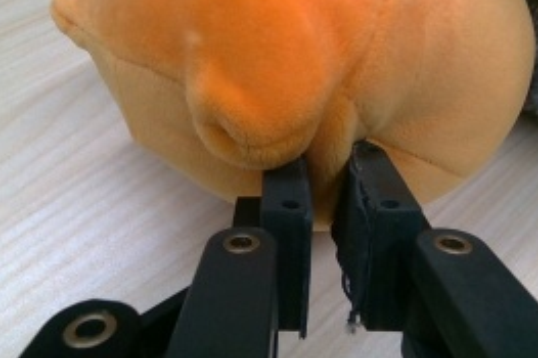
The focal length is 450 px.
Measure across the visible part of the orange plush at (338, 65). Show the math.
Real size ≈ 11.1 cm
Opposite edges: (97, 65), (532, 65)
Size in the image = 532 - 97 = 435 px
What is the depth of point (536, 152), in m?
0.195
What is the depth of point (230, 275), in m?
0.065
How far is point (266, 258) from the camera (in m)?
0.068
